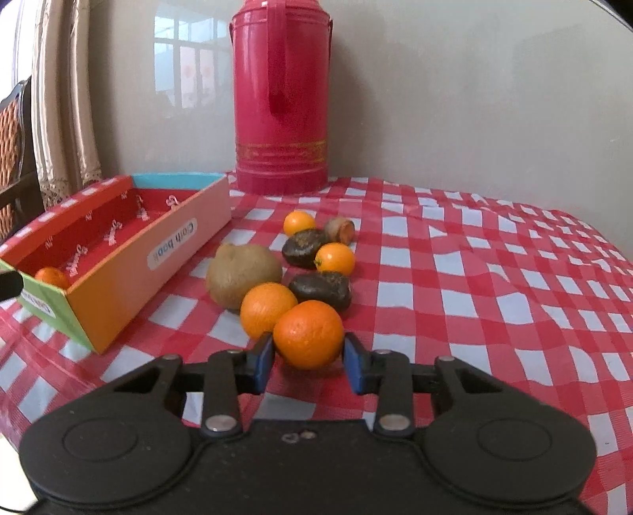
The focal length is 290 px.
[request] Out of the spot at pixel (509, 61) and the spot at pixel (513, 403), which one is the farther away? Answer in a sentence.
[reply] It's the spot at pixel (509, 61).
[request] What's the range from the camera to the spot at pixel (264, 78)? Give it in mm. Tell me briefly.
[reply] About 329 mm from the camera.
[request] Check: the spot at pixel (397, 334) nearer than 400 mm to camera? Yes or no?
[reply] Yes
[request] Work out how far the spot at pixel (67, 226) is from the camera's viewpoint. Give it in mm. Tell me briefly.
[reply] Depth: 261 mm.
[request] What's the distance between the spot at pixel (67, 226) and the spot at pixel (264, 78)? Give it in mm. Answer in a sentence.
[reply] It's about 311 mm.
